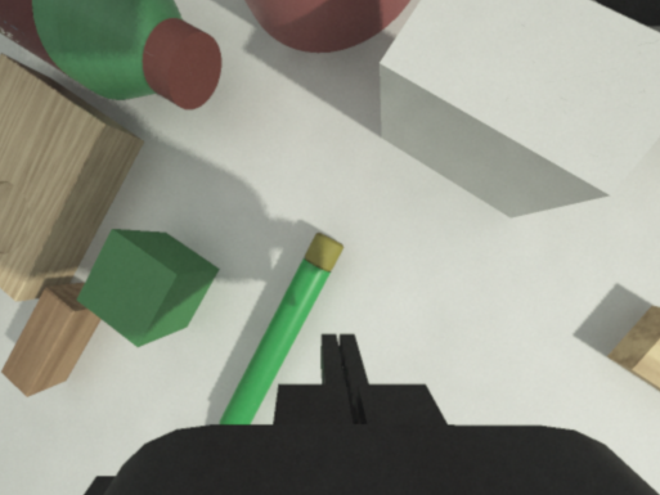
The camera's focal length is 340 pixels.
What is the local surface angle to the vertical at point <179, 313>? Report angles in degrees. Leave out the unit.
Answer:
0
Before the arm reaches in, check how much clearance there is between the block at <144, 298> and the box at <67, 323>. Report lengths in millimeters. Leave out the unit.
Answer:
18
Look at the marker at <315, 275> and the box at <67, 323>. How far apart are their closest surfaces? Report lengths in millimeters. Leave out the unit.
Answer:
84
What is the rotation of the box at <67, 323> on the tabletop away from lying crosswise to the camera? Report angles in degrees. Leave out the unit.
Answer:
56
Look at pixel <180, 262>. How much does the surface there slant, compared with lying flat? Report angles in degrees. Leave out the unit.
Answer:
90
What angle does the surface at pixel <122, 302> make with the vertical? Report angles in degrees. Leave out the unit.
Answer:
90
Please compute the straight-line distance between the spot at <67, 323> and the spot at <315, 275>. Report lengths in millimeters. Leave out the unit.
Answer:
123
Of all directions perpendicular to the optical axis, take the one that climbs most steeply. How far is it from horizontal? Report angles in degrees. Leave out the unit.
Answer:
9
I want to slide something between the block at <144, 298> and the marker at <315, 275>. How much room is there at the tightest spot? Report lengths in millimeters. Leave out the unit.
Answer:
36
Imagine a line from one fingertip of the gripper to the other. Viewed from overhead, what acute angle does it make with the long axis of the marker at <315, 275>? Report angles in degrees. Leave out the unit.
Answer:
62
